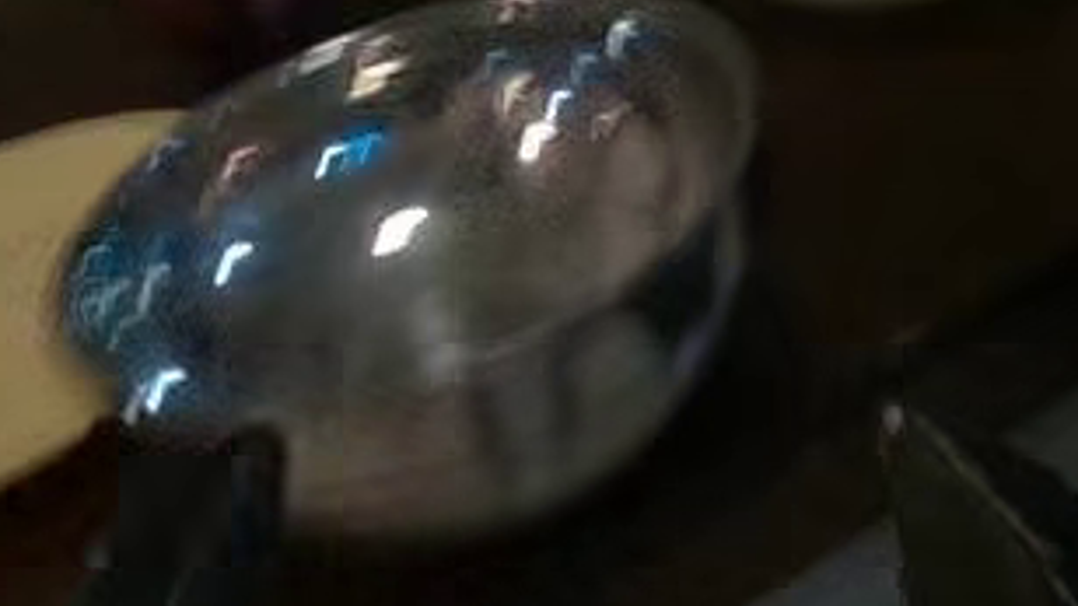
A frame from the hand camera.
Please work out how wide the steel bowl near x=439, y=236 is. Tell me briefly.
186 millimeters or so.
